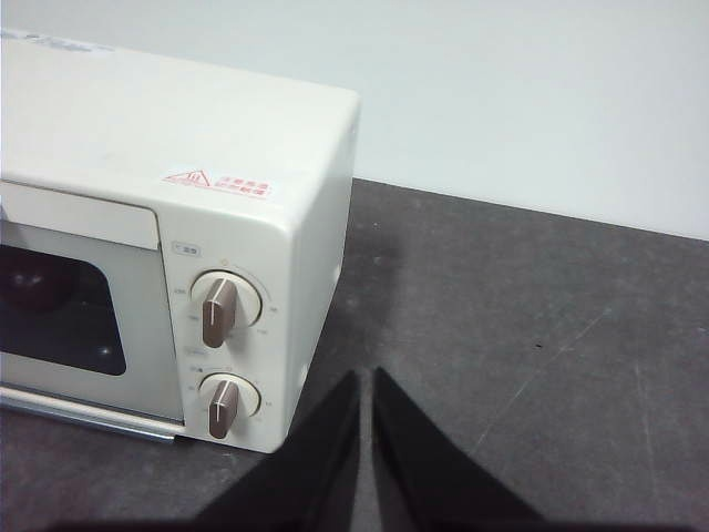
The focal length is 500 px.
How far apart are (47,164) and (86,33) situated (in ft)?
1.872

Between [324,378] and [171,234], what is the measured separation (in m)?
0.223

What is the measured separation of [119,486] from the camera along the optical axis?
325mm

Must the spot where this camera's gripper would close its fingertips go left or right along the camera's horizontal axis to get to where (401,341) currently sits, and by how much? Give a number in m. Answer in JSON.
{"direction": "right", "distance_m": 0.035}

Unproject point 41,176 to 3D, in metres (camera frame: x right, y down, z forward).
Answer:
(-0.147, -0.040, 0.229)

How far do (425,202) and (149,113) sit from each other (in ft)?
1.510

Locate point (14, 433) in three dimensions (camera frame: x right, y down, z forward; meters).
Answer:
(-0.240, 0.117, 0.343)

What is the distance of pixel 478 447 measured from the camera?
0.384 m

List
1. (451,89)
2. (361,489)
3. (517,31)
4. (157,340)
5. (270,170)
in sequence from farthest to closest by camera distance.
(451,89)
(517,31)
(361,489)
(157,340)
(270,170)

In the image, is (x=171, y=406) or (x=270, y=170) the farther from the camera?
(x=171, y=406)

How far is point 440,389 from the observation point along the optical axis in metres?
0.427

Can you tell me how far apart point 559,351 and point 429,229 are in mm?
229

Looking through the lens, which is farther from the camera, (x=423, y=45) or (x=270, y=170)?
(x=423, y=45)

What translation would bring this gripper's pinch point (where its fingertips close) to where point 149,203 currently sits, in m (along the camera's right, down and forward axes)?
(-0.098, -0.057, 0.104)

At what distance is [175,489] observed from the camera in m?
0.328

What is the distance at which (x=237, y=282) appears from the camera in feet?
0.798

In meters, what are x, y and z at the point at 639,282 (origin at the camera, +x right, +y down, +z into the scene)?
(0.332, 0.021, 0.604)

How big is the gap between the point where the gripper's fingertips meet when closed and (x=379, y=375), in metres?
0.005

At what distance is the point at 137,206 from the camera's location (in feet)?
0.753

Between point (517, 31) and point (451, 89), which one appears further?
point (451, 89)

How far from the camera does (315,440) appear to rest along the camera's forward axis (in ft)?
0.280

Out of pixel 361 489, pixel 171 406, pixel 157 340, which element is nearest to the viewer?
pixel 157 340

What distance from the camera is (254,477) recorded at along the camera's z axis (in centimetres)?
7.6

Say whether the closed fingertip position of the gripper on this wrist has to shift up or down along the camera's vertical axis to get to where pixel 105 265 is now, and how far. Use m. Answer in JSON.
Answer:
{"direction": "up", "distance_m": 0.029}

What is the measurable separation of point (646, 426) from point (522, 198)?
380mm

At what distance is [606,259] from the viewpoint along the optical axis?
2.089 ft

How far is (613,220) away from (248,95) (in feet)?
1.901
